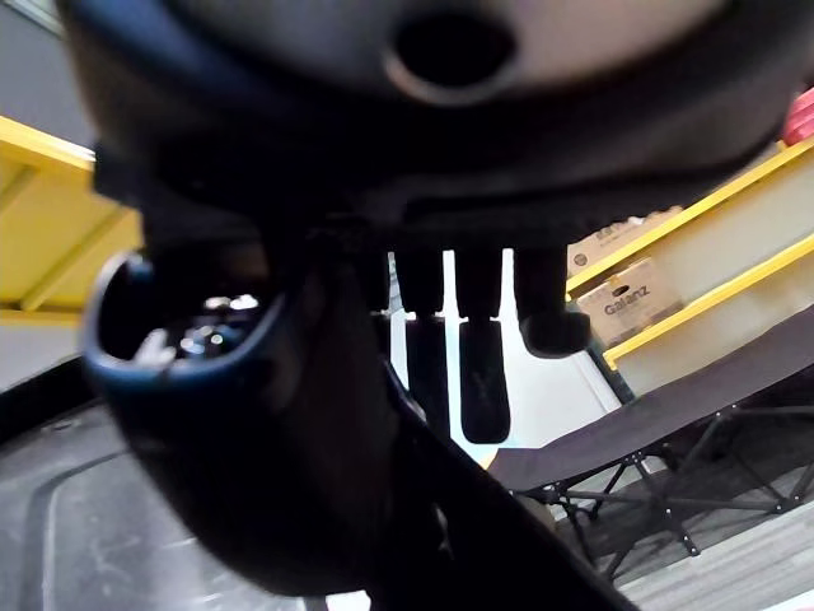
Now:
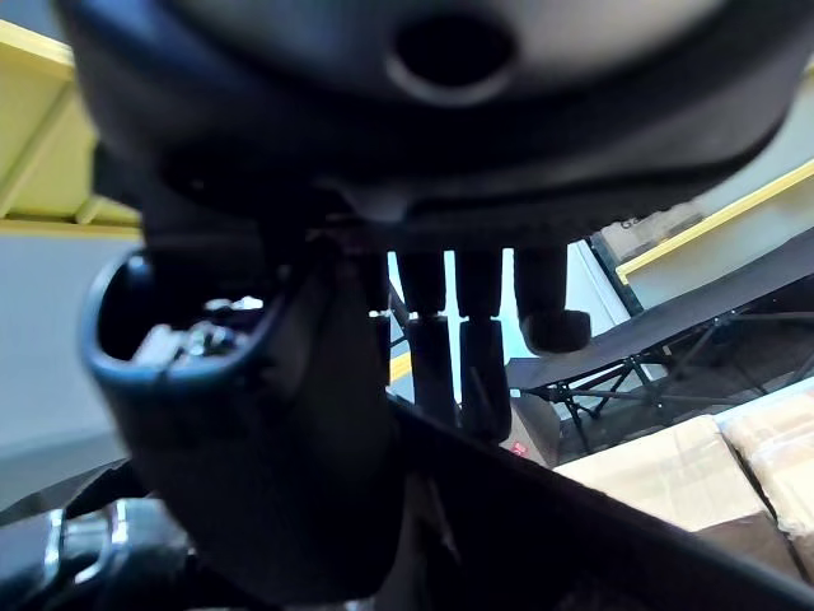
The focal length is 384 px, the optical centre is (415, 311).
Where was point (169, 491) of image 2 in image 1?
on the gripper
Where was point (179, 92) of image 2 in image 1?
on the gripper
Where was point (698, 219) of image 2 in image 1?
[679, 307]
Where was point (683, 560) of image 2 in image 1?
moved
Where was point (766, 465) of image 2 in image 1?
out of view
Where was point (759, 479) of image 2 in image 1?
out of view
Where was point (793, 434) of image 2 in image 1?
out of view
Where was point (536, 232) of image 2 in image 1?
on the gripper
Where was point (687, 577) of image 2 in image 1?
out of view
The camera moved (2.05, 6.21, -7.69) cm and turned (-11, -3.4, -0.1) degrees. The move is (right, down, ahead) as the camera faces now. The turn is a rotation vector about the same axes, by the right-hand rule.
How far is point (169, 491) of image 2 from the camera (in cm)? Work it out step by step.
In image 1: it moves with the camera, so can't triangulate
Depth ~ 5.3 cm
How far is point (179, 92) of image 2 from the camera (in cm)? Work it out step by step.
In image 1: it moves with the camera, so can't triangulate
Depth ~ 4.4 cm
